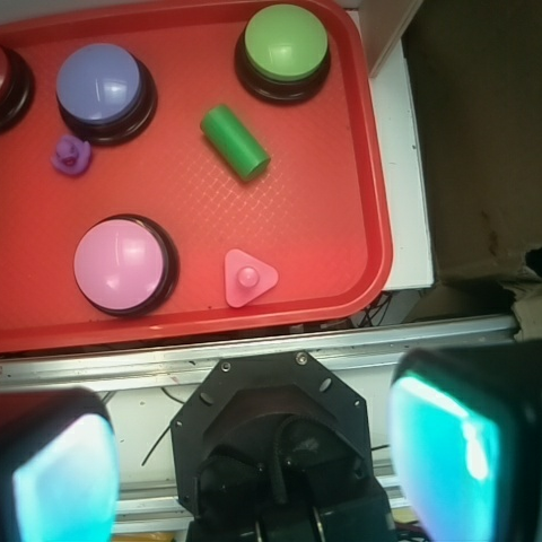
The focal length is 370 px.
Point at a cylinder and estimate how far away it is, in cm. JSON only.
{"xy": [221, 127], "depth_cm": 29.5}
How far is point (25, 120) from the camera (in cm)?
31.5
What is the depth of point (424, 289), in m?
0.345
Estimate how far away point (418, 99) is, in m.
0.369
